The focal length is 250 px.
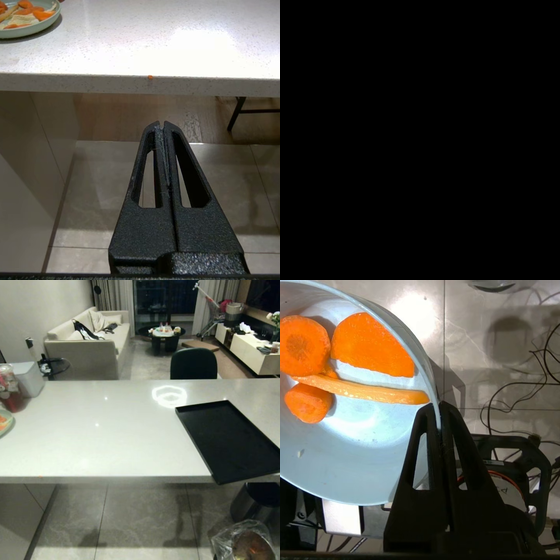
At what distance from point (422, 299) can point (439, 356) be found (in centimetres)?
23.0

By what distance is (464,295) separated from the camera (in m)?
0.962

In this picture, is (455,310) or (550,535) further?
(550,535)

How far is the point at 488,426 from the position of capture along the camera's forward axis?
1.146 m

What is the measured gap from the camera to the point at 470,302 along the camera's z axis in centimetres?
96.8

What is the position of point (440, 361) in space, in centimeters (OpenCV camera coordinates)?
(8.5, -24.7, 105.7)

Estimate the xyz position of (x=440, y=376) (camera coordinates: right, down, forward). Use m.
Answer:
(0.085, -0.189, 1.080)

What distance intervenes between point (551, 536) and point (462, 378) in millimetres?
930

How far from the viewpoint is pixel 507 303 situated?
954mm

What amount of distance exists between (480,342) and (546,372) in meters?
0.295

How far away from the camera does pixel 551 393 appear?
1053mm

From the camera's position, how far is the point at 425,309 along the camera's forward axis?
99.4cm

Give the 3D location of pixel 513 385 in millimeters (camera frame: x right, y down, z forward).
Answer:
(392, -146, 1062)

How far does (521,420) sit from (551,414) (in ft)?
0.411

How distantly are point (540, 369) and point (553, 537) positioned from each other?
859 millimetres

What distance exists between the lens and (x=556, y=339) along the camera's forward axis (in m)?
0.973

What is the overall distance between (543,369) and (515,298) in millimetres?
296

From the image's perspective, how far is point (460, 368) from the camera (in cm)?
106.0

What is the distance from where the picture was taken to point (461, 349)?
3.382 feet
